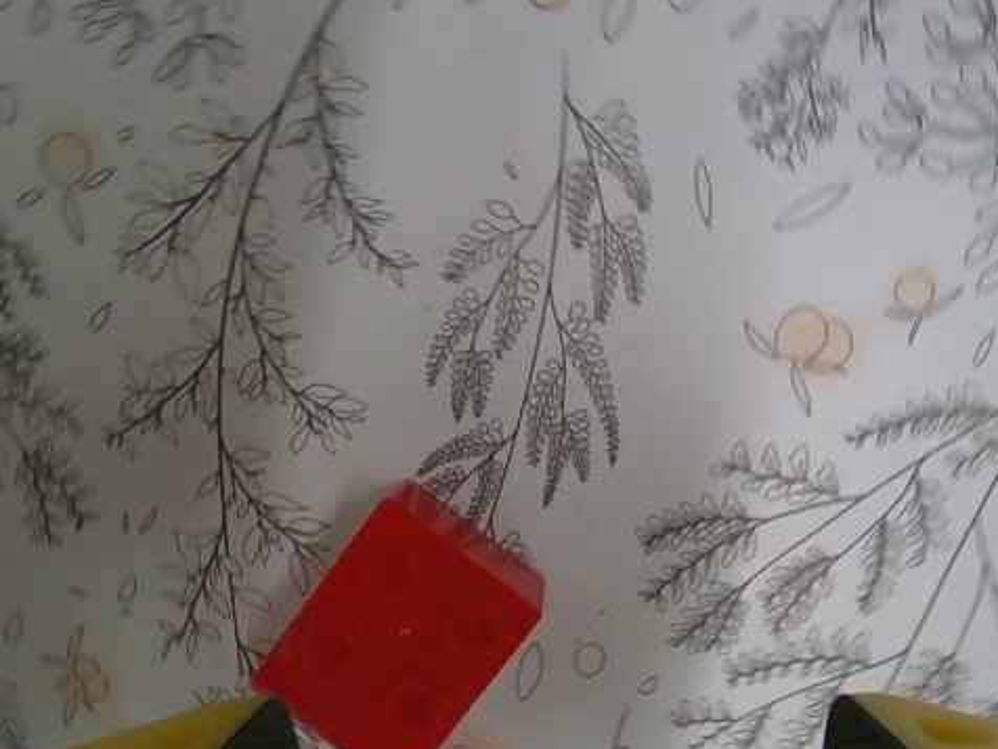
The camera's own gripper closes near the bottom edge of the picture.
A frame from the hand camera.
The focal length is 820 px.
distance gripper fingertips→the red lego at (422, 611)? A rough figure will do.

approx 4 cm

